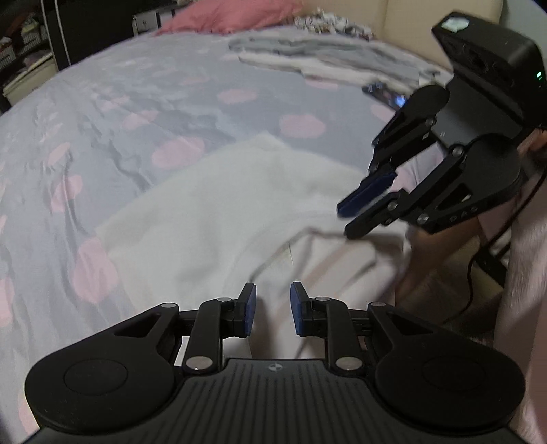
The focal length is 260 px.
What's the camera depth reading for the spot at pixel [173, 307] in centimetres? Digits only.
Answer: 9.4
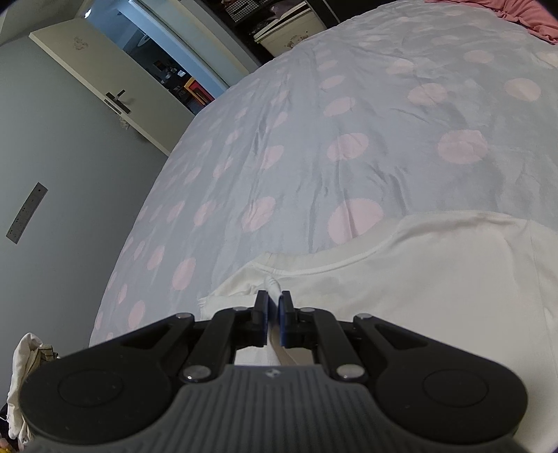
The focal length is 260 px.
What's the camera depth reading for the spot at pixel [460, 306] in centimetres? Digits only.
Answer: 18.2
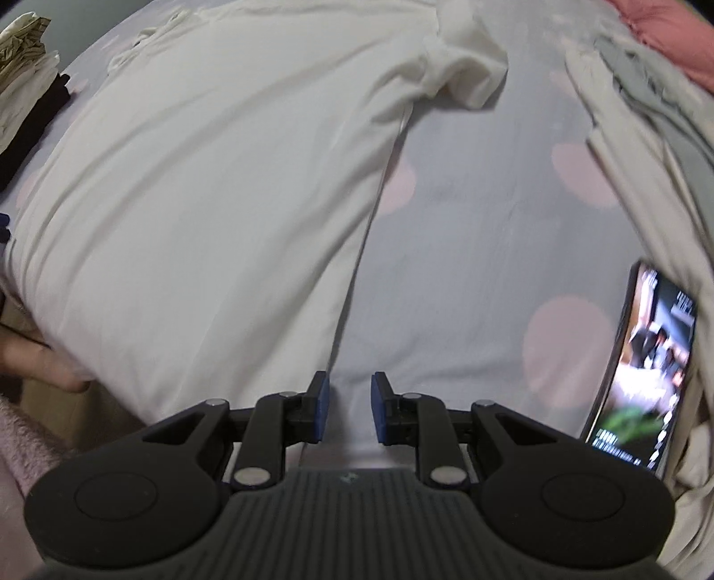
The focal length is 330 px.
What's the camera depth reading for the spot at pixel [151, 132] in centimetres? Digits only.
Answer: 26.9
